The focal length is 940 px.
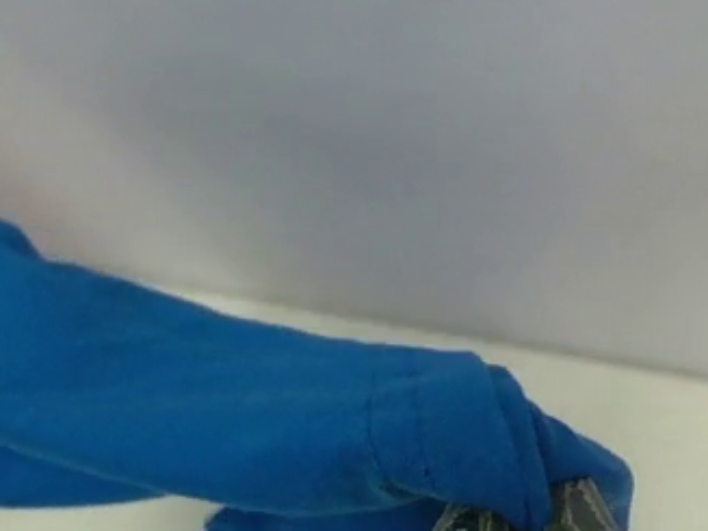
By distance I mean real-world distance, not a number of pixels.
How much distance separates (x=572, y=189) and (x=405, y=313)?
0.693 feet

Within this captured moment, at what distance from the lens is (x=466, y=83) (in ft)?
1.615

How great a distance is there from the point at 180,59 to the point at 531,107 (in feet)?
0.688

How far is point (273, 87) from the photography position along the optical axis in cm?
56.1

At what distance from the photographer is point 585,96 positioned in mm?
461

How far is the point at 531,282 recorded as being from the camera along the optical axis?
1.981 ft

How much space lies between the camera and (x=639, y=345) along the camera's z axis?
1.996 ft

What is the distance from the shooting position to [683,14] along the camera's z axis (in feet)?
1.310

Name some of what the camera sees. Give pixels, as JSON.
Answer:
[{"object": "blue cloth", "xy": [76, 389]}]

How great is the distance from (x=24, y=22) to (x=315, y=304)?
0.266 meters

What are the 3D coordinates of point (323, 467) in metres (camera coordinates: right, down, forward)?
(-0.004, 0.032, 0.152)

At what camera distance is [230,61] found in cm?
55.9

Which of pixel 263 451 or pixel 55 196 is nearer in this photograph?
pixel 263 451

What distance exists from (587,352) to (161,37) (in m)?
0.331

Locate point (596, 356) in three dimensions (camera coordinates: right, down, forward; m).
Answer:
(0.169, 0.063, 0.637)

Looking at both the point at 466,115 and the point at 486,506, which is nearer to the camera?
the point at 486,506

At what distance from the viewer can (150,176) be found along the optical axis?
68.7cm

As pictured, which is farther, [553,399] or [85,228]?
[85,228]
